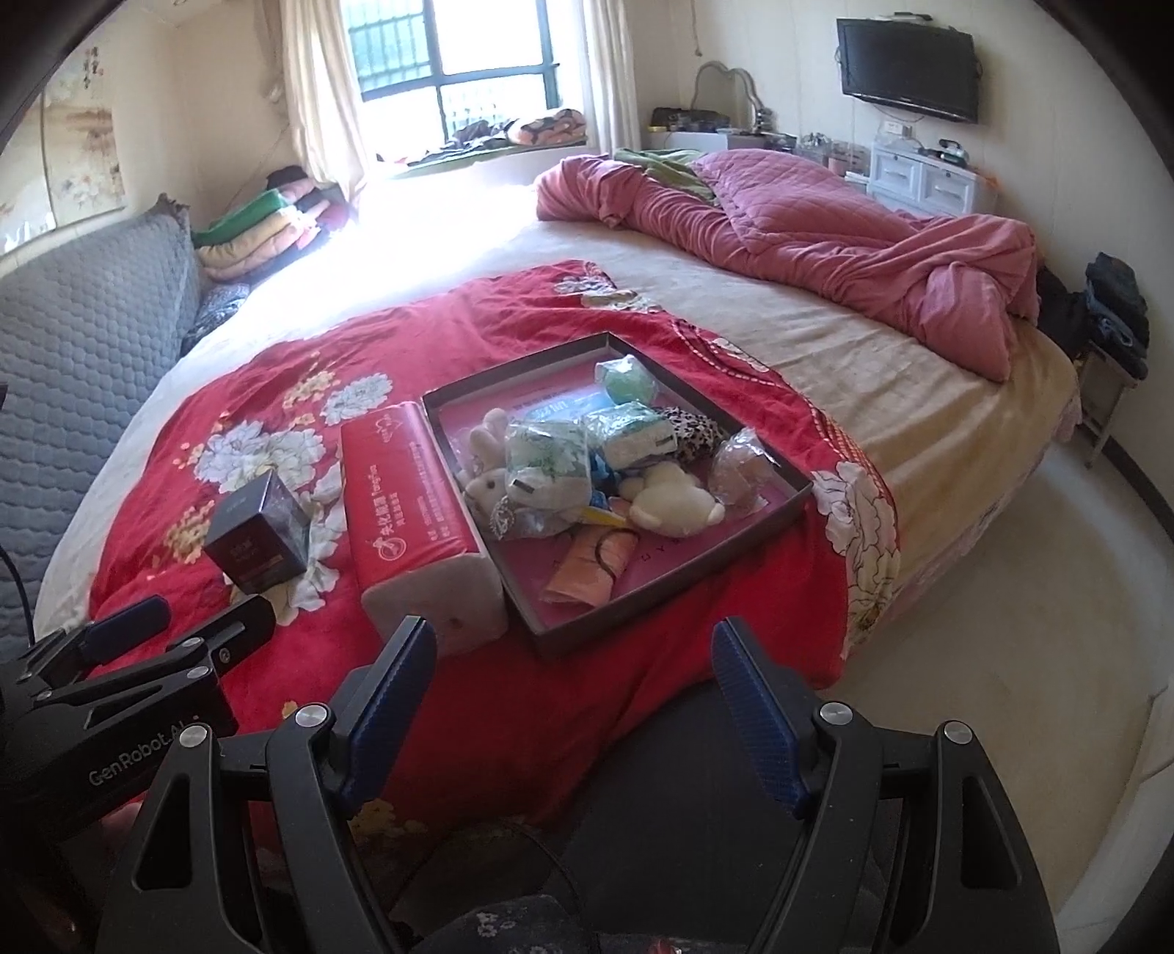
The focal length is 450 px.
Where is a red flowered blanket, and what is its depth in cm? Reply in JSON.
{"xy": [697, 646], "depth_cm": 26.2}
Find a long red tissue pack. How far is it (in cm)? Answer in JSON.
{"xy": [411, 514], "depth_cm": 24.9}
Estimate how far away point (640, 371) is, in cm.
40.3
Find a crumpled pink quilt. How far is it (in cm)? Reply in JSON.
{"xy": [807, 227], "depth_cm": 63.7}
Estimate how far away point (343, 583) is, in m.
0.326
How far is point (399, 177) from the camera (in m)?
2.152
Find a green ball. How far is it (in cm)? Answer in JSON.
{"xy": [624, 378], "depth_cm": 39.9}
